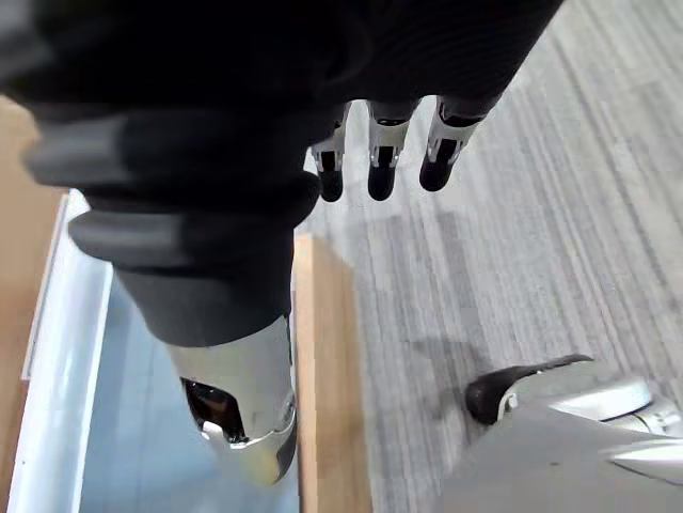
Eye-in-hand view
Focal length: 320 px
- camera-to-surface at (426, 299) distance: 59 centimeters.
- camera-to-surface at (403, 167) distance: 69 centimeters.
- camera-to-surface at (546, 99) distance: 62 centimeters.
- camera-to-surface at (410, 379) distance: 56 centimeters.
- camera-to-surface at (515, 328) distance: 52 centimeters.
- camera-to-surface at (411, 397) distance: 55 centimeters.
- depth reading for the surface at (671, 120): 53 centimeters.
